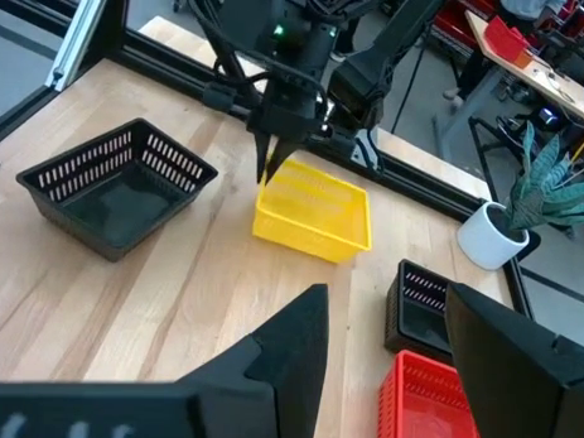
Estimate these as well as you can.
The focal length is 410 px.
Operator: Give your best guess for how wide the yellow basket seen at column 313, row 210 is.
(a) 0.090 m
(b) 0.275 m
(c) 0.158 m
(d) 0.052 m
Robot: c
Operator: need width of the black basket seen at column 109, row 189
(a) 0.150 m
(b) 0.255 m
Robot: a
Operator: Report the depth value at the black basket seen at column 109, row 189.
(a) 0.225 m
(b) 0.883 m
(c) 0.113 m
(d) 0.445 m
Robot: d
